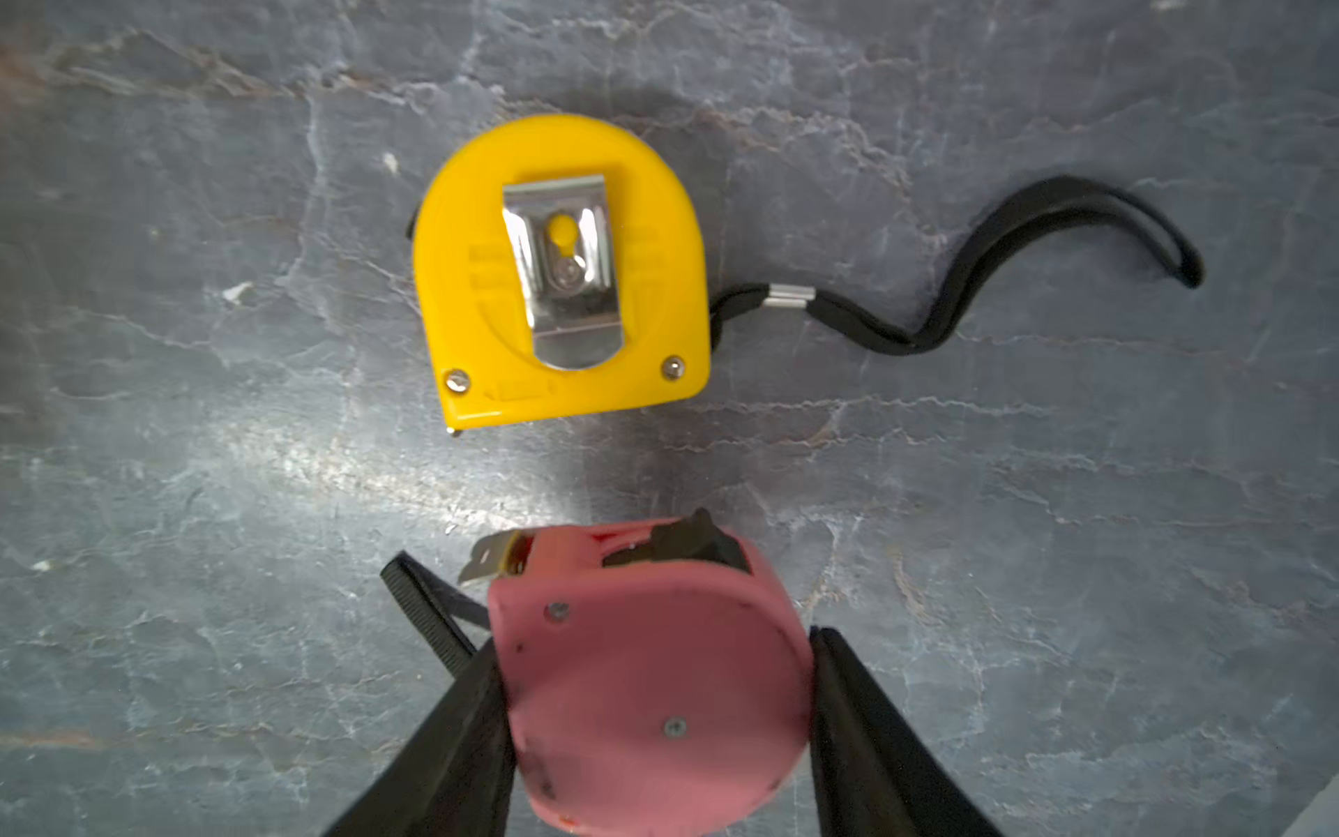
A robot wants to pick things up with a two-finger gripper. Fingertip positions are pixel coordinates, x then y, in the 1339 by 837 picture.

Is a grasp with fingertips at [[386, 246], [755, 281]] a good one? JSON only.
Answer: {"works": true}

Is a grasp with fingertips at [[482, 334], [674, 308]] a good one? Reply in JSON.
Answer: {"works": false, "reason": "too_narrow"}

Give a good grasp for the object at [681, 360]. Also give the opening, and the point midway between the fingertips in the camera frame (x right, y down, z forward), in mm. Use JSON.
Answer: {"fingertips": [[396, 295], [745, 252]], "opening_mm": 80, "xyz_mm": [-20, -28, 107]}

